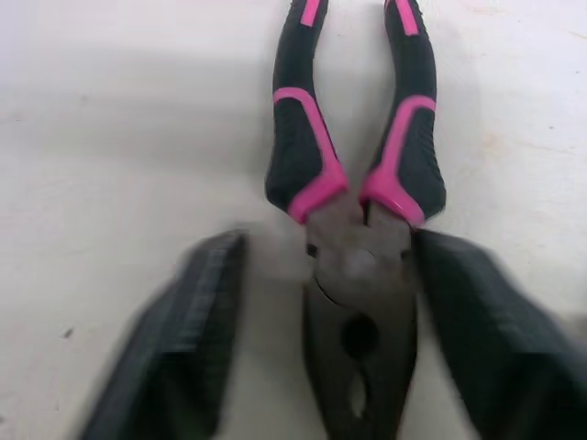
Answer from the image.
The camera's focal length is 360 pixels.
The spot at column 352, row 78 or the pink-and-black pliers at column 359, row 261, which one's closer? pink-and-black pliers at column 359, row 261
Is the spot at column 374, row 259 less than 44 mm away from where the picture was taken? No
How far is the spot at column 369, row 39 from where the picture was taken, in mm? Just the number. 140
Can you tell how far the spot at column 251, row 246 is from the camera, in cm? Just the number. 10.4
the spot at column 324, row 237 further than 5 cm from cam Yes
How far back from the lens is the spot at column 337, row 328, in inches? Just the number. 3.2
